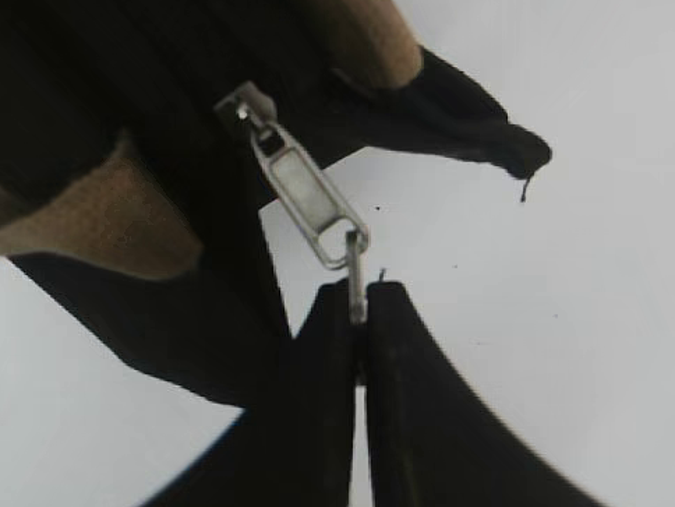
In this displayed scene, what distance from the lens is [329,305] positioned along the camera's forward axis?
10.9 cm

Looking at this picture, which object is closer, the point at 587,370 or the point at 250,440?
the point at 250,440

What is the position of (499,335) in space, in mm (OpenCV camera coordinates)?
(89, 45, 376)

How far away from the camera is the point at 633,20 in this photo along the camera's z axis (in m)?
0.35

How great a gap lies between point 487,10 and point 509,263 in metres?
0.13

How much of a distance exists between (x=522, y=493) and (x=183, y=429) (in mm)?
295

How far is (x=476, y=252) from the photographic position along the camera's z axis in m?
0.36

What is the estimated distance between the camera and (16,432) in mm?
318

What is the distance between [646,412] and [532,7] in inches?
9.91

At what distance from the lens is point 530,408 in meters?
0.39

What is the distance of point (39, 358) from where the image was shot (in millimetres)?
313

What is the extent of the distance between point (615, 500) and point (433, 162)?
9.72 inches

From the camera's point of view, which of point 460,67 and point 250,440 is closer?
point 250,440

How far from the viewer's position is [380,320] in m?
0.10

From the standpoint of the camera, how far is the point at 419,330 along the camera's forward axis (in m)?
0.10

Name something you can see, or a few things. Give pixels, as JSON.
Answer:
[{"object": "zipper", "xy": [301, 189]}]

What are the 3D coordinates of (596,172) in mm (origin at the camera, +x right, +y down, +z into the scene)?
(142, -44, 369)

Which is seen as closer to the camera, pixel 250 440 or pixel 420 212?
pixel 250 440
